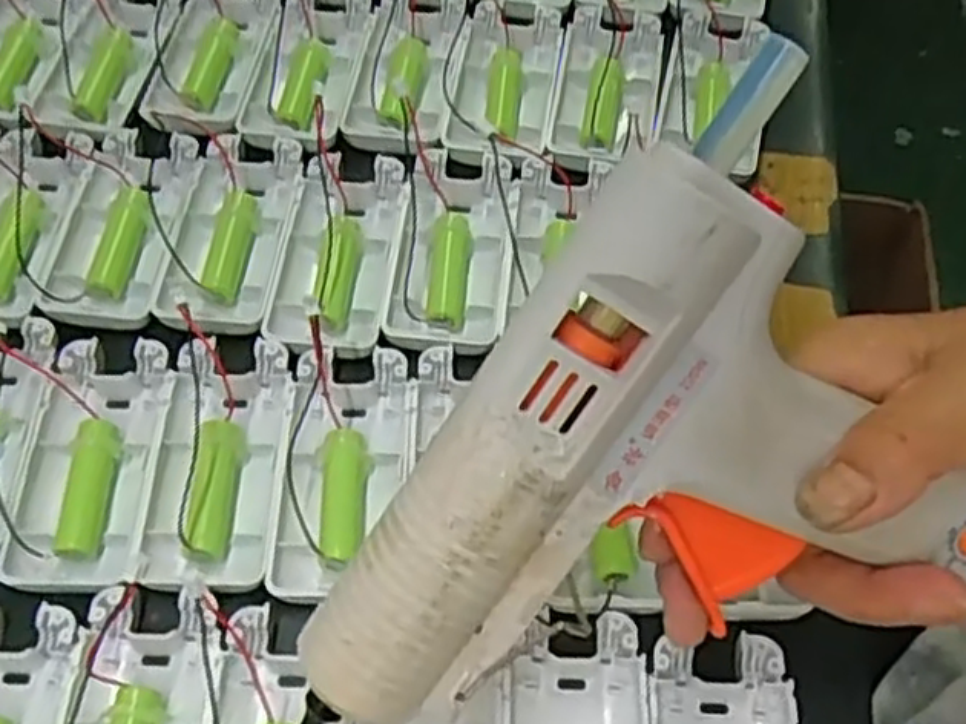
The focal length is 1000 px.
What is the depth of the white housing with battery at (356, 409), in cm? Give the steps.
Opposite edges: (325, 335), (283, 601)
Physical size ≈ 9.6 cm
Size in pixels = √((325 − 283)² + (601 − 335)²) = 269 px
Depth = focal length × physical size ÷ size in pixels = 1000 × 9.6 ÷ 269 = 35.7 cm
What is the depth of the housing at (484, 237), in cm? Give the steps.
Opposite edges: (485, 150), (445, 346)
Physical size ≈ 8.1 cm
Size in pixels = √((485 − 445)² + (346 − 150)²) = 200 px
Depth = focal length × physical size ÷ size in pixels = 1000 × 8.1 ÷ 200 = 40.5 cm
